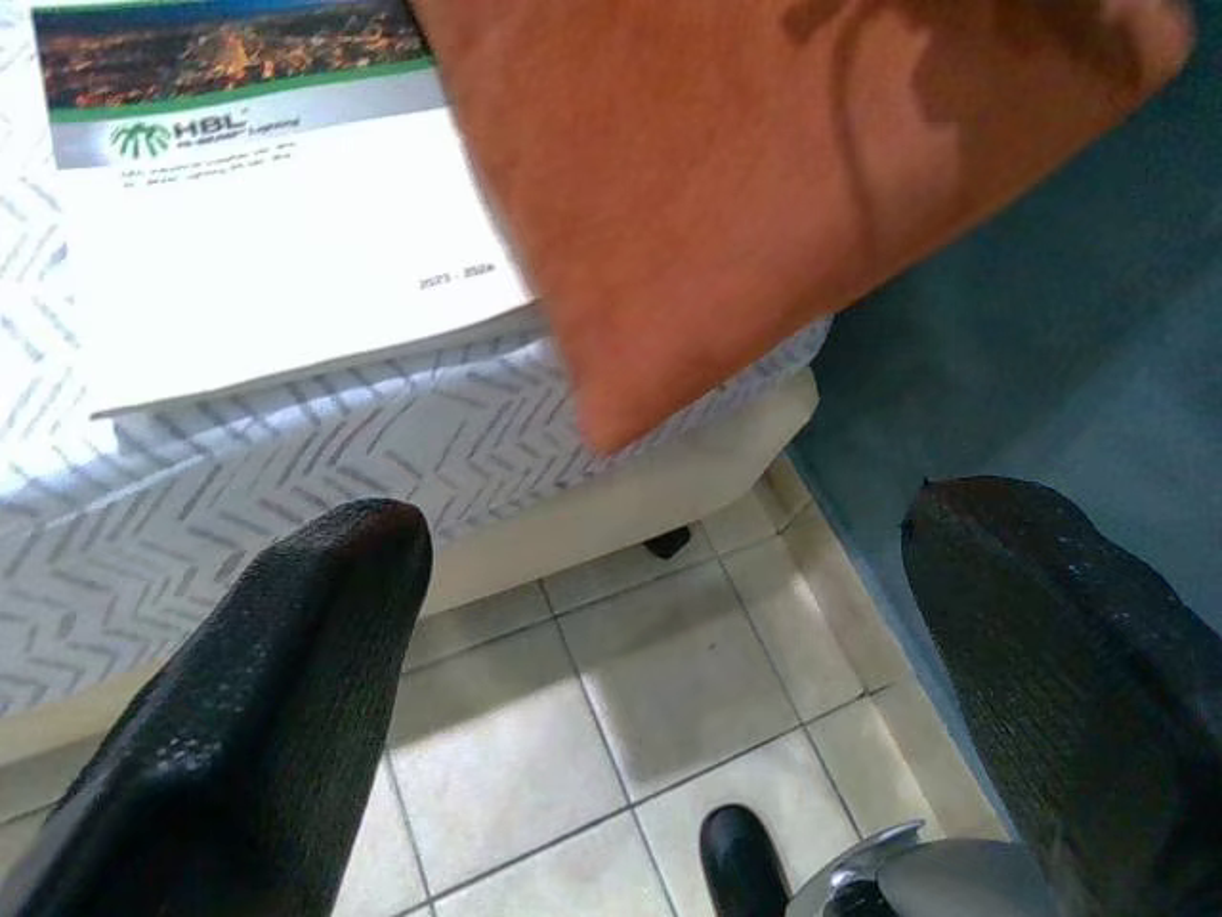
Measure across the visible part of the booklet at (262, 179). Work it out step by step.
Physical size ≈ 18.4 cm
Endpoints: (66, 210), (462, 149)
Size in the image = √((462 - 66)² + (210 - 149)²) = 401 px
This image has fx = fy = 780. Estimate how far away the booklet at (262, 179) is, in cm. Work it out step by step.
Depth = focal length × physical size / size in the image = 780 × 18.4 / 401 = 35.8 cm
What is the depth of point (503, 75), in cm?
35.6
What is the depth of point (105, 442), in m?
0.325
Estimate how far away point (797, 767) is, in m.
0.747
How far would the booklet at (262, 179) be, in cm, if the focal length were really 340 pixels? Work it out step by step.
Depth = focal length × physical size / size in the image = 340 × 18.4 / 401 = 15.6 cm
